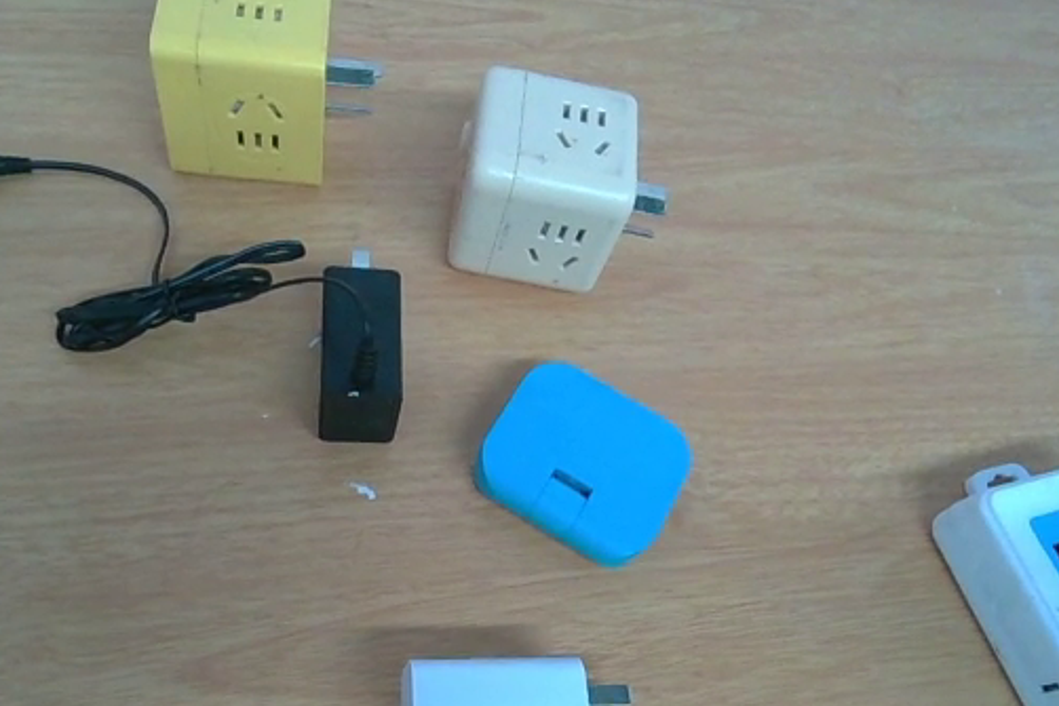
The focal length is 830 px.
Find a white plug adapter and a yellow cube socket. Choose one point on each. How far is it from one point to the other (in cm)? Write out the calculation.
White plug adapter: pixel (551, 192), depth ≈ 27.6 cm
Yellow cube socket: pixel (245, 72), depth ≈ 27.7 cm
Gap in the image plane ≈ 11.1 cm
Depth gap = 27.7 - 27.6 = 0.1 cm
Straight-line distance = sqrt(gap in the image plane^2 + depth gap^2) = sqrt(11.1^2 + 0.1^2) = 11.1 cm
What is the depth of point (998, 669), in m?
0.285
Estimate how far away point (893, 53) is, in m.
0.423
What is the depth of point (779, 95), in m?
0.395
